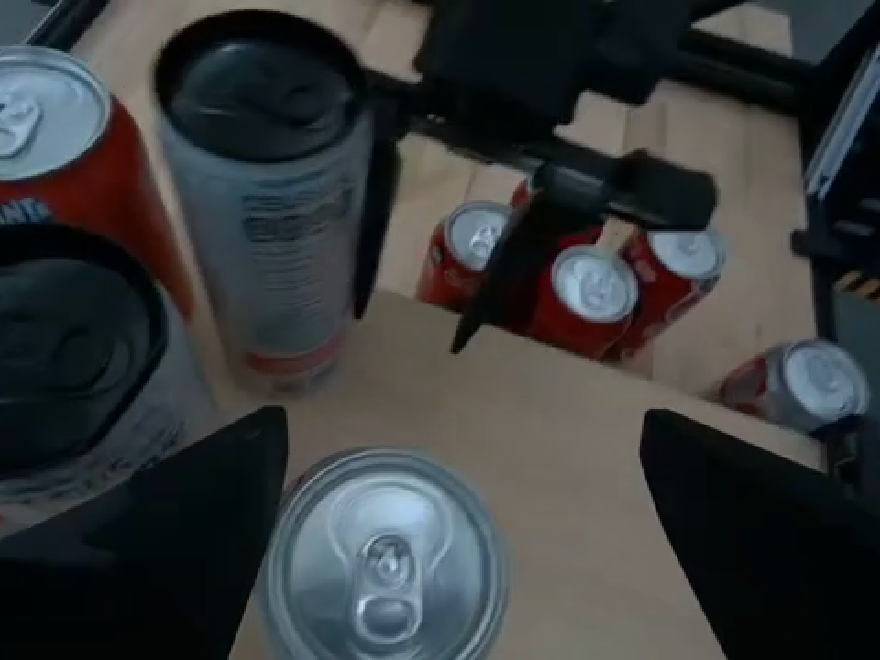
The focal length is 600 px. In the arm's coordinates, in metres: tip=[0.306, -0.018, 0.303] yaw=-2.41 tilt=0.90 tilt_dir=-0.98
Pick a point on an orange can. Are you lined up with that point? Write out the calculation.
Orange can: pixel (22, 131)
Where the gripper would land if lowered vertically: (430, 500)
Gap right in the picture ≈ -0.121 m
Gap up in the picture ≈ 0.099 m
Picture right, in the arm's axes = (cos(yaw), sin(yaw)) = (cos(-2.41), sin(-2.41)) = (-0.744, -0.668)
Picture up, in the arm's axes = (-sin(yaw), cos(yaw)) = (0.668, -0.744)
Move = gap right × picture right + gap up × picture up = -0.121 × (-0.744, -0.668) + 0.099 × (0.668, -0.744) = (0.156, 0.007) m
Target = tip + move = (0.306, -0.018) + (0.156, 0.007) = (0.462, -0.011) m
Length of the move = √(0.156² + 0.007²) = 0.156 m
Lined up (within 0.02 m)? 0.156 ≥ 0.02, so no
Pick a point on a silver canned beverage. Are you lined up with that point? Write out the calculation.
Silver canned beverage: pixel (259, 76)
Where the gripper would land if lowered vertically: (430, 500)
Gap right in the picture ≈ -0.050 m
Gap up in the picture ≈ 0.092 m
Picture right, in the arm's axes = (cos(yaw), sin(yaw)) = (cos(-2.41), sin(-2.41)) = (-0.744, -0.668)
Picture up, in the arm's axes = (-sin(yaw), cos(yaw)) = (0.668, -0.744)
Move = gap right × picture right + gap up × picture up = -0.050 × (-0.744, -0.668) + 0.092 × (0.668, -0.744) = (0.099, -0.035) m
Target = tip + move = (0.306, -0.018) + (0.099, -0.035) = (0.405, -0.053) m
Length of the move = √(0.099² + (-0.035)²) = 0.105 m
Lined up (within 0.02 m)? 0.105 ≥ 0.02, so no
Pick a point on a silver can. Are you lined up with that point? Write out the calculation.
Silver can: pixel (32, 393)
Where the gripper would land if lowered vertically: (430, 500)
Gap right in the picture ≈ -0.082 m
Gap up in the picture ≈ 0.008 m
Picture right, in the arm's axes = (cos(yaw), sin(yaw)) = (cos(-2.41), sin(-2.41)) = (-0.744, -0.668)
Picture up, in the arm's axes = (-sin(yaw), cos(yaw)) = (0.668, -0.744)
Move = gap right × picture right + gap up × picture up = -0.082 × (-0.744, -0.668) + 0.008 × (0.668, -0.744) = (0.066, 0.049) m
Target = tip + move = (0.306, -0.018) + (0.066, 0.049) = (0.372, 0.031) m
Length of the move = √(0.066² + 0.049²) = 0.082 m
Lined up (within 0.02 m)? 0.082 ≥ 0.02, so no
